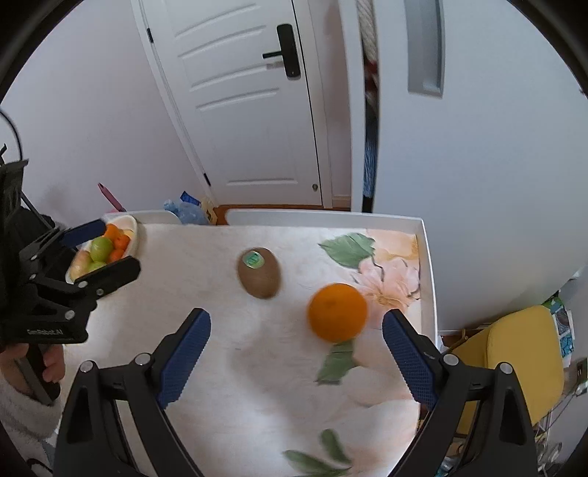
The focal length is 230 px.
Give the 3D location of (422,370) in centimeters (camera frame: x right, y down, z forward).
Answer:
(4.8, 4.5, 6.5)

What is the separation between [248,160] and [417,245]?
1179mm

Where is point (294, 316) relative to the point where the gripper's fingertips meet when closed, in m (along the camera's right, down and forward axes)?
(-0.001, 0.035, 0.107)

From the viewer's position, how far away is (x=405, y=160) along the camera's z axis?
0.879 ft

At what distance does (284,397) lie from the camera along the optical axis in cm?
18.3

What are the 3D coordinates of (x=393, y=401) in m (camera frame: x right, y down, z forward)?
(0.091, 0.141, 0.160)

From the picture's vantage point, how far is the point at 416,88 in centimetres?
18.4

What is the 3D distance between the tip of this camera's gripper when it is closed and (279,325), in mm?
114

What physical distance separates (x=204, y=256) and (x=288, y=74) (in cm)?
91.9

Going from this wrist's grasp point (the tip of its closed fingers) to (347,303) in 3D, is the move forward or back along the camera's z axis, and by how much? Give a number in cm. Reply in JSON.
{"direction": "forward", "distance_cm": 6.1}

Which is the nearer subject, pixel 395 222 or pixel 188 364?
pixel 188 364

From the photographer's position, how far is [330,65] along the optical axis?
0.715 meters

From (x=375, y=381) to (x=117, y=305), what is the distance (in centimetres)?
37.6

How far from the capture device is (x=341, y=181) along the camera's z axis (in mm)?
1227

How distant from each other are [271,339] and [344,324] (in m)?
0.084

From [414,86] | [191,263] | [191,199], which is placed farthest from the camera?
[191,199]

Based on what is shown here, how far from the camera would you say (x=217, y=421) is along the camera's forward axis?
0.170 m

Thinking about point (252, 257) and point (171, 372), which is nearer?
point (171, 372)

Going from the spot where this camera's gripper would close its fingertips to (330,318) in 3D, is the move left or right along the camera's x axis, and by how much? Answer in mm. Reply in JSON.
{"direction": "right", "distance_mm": 30}

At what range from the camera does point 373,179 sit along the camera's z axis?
31.3 centimetres

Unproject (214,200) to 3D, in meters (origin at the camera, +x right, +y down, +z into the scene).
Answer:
(-0.591, -0.362, 1.548)

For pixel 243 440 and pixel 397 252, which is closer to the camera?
pixel 243 440

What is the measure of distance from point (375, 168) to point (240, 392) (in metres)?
0.330

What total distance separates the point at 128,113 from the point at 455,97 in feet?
4.031

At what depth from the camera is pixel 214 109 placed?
0.971m

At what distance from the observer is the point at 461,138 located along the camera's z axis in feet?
0.702

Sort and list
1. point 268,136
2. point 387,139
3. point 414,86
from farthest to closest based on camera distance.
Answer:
point 268,136, point 387,139, point 414,86
